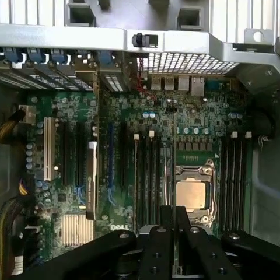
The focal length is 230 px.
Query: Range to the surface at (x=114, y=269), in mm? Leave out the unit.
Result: 95
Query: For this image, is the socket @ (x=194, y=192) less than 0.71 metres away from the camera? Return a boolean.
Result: true
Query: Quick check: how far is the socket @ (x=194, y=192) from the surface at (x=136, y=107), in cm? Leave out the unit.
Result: 14.6
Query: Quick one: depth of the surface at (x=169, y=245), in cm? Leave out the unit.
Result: 9.2
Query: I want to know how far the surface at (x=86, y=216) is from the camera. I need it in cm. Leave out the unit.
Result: 26.6
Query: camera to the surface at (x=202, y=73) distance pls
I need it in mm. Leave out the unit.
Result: 287
